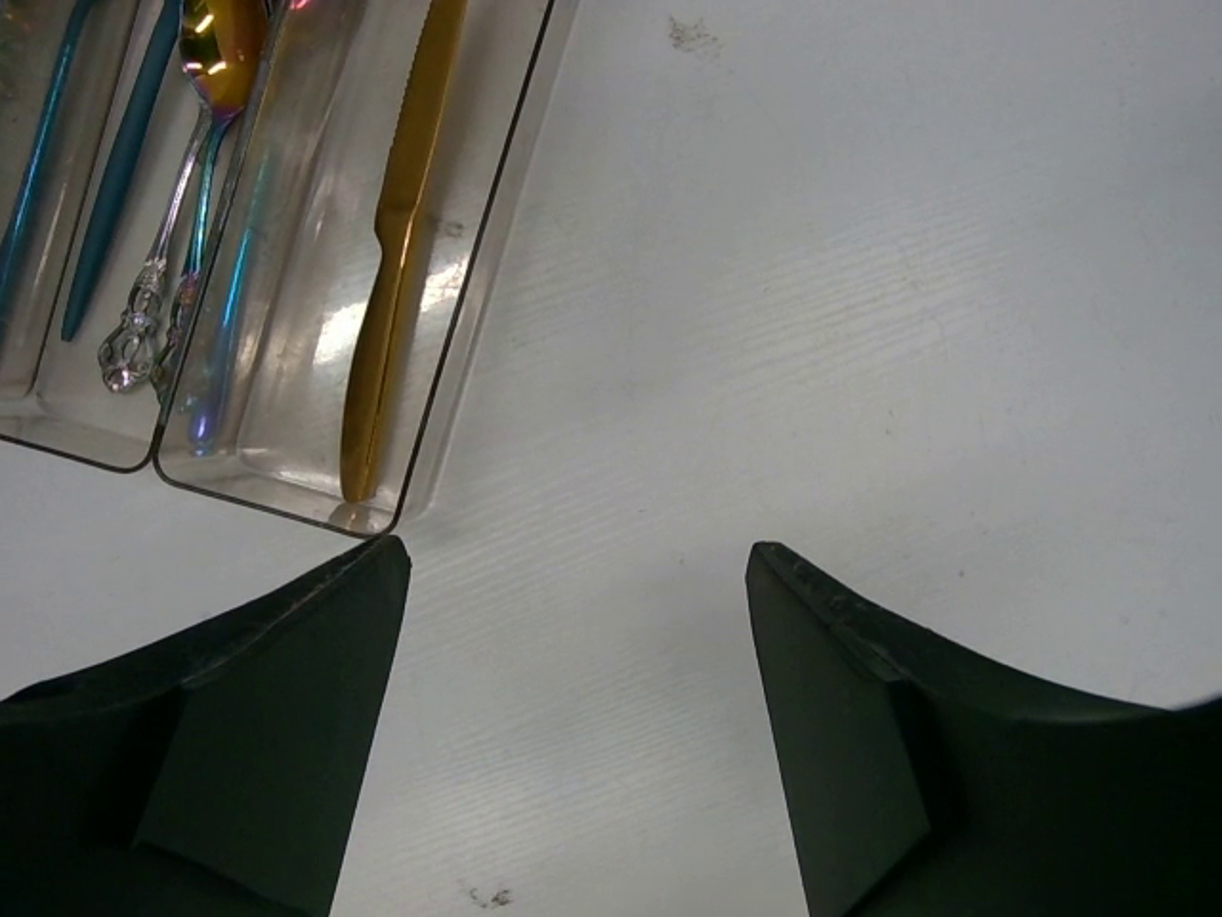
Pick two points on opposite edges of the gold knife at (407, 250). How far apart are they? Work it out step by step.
True size ≈ 1.8 cm
Edges: (380, 246), (427, 254)
Size in pixels = √((427 − 380)² + (254 − 246)²) = 48 px
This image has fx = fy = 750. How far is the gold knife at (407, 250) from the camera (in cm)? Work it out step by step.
Distance from the camera = focal length × true size / size in pixels = 750 × 1.8 / 48 = 28.1 cm
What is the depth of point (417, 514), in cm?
29.4
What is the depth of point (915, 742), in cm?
7.1
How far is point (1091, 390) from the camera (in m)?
0.310
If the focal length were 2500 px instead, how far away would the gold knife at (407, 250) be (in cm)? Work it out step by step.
Distance from the camera = focal length × true size / size in pixels = 2500 × 1.8 / 48 = 93.8 cm
